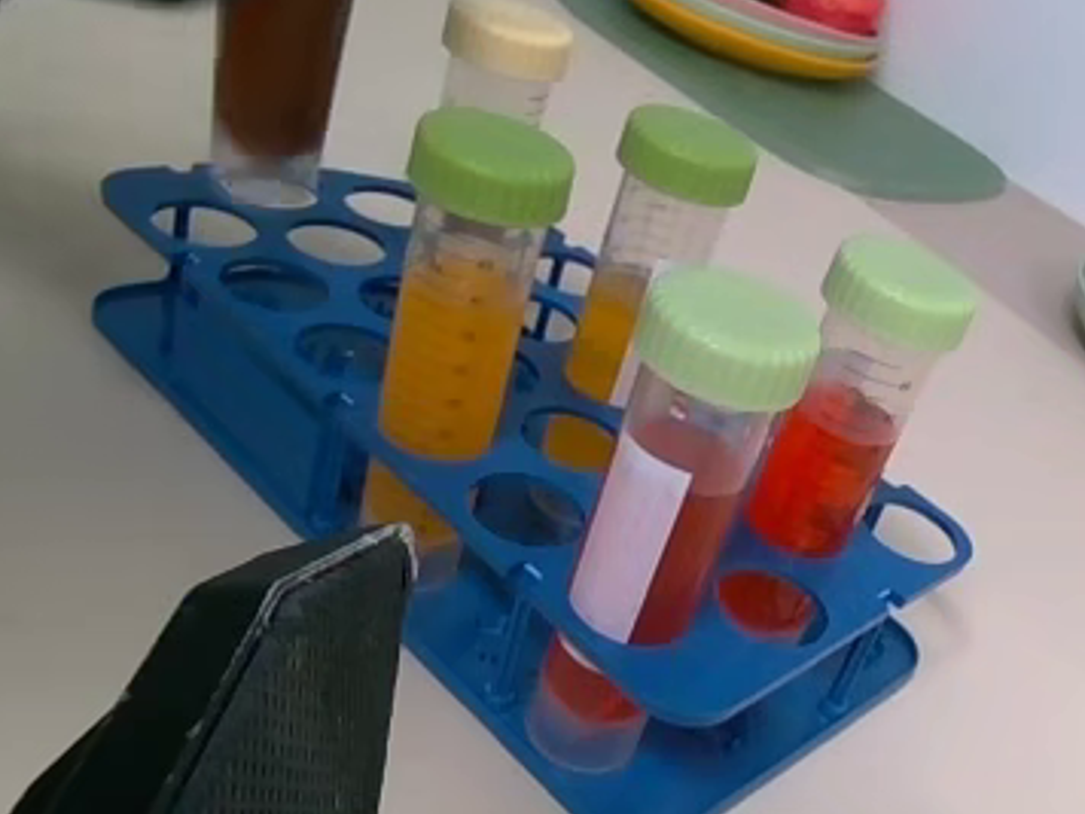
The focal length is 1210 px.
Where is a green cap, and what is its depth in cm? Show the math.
Position in the image: (723, 333)
Opposite edges: (647, 305), (810, 374)
Size in the image = sqrt((810 - 647)^2 + (374 - 305)^2) = 177 px
Physical size: about 3.2 cm
Depth = focal length * physical size / size in the image = 1210 * 3.2 / 177 = 21.9 cm
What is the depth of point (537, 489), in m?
0.29
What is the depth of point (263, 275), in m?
0.33
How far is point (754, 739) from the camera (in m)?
0.30
